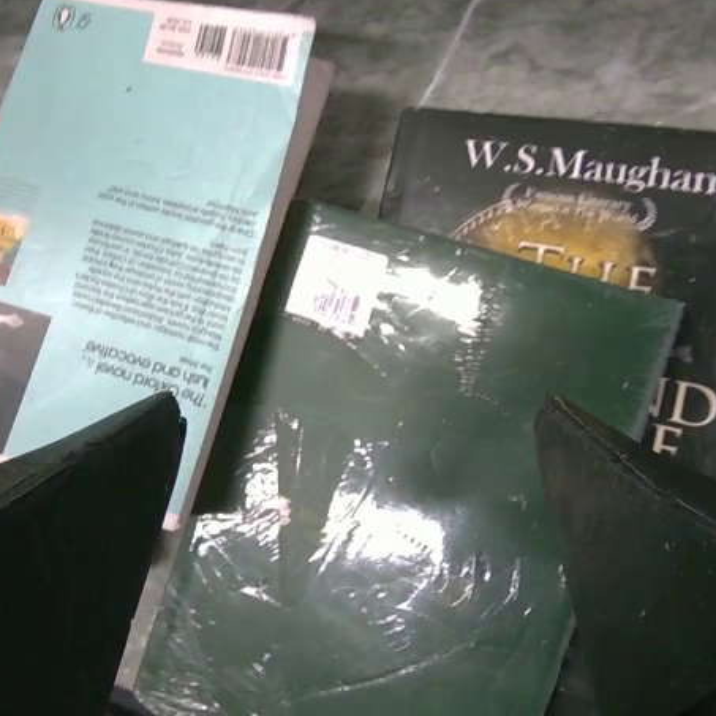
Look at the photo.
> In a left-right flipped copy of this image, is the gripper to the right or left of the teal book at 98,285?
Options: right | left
left
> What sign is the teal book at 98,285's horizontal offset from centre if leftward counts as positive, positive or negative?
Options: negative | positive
positive
